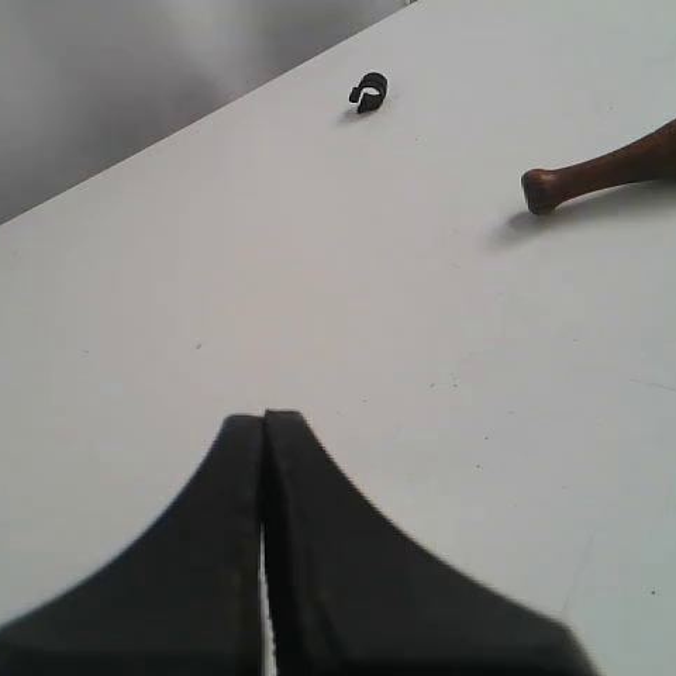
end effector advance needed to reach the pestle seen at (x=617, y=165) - 0.23 m
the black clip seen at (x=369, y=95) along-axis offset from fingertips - 0.44 m
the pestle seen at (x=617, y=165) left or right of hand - Right
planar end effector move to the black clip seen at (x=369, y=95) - Right 0.08 m and up 0.04 m
